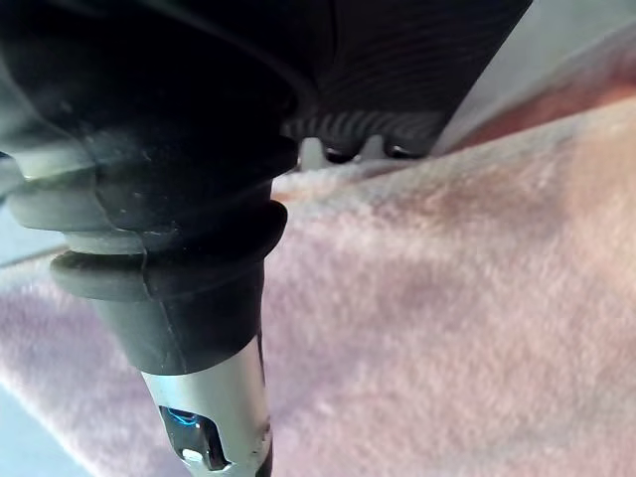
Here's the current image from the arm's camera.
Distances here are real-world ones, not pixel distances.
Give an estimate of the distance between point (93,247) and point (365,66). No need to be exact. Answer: 0.07 meters
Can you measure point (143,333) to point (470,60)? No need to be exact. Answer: 0.09 meters
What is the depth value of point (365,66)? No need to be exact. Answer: 0.07 meters
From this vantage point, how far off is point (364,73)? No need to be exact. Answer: 0.07 meters
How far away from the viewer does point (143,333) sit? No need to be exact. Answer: 0.06 meters
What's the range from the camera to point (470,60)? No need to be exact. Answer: 0.06 meters
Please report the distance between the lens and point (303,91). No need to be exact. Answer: 0.07 meters
